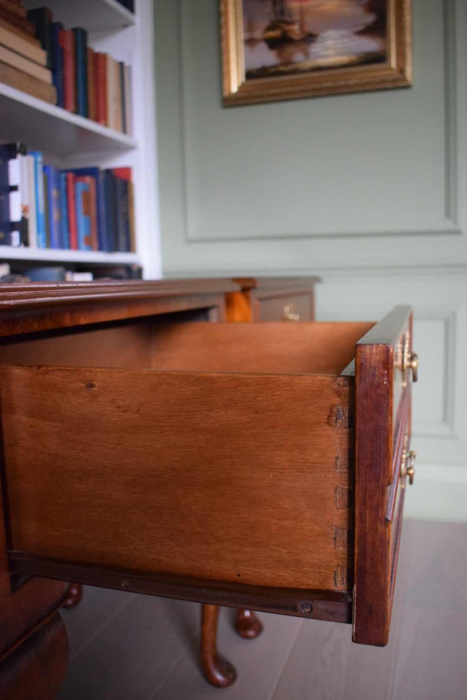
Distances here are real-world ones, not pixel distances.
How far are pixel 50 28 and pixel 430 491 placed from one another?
170cm

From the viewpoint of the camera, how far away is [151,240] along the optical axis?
2.01m

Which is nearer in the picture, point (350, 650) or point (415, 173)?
point (350, 650)

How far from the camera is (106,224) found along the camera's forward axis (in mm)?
1739

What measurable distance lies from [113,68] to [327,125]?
2.24 ft

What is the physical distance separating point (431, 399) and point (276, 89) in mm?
1111

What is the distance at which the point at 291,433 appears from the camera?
0.43m

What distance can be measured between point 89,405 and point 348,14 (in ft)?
5.75

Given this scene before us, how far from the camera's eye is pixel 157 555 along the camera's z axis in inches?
19.0

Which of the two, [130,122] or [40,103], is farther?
[130,122]

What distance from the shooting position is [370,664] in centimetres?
105

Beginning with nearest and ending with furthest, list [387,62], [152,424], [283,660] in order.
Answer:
[152,424] < [283,660] < [387,62]

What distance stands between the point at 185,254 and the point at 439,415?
100 centimetres

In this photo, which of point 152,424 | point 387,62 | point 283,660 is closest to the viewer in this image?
point 152,424

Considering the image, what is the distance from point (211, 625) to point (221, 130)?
1538 mm

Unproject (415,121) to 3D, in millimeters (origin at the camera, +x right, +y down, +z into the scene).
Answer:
(558, -699, 1782)

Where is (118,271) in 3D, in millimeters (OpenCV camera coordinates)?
(-331, -225, 1671)

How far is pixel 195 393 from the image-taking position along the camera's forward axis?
0.46m

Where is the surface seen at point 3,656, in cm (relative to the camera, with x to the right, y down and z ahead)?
(-20, 26, 50)

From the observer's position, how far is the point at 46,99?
1433 mm

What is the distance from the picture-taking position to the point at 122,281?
68 cm

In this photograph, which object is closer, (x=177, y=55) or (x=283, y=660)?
(x=283, y=660)

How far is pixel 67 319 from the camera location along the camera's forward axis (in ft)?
1.95
